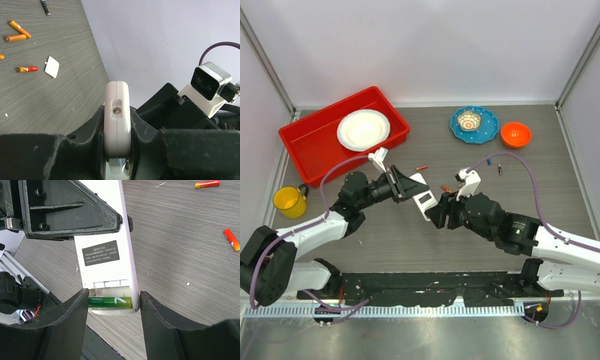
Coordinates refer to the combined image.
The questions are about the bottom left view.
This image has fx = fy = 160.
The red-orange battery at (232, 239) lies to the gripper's right.
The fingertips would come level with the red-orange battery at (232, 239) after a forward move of 13.4 cm.
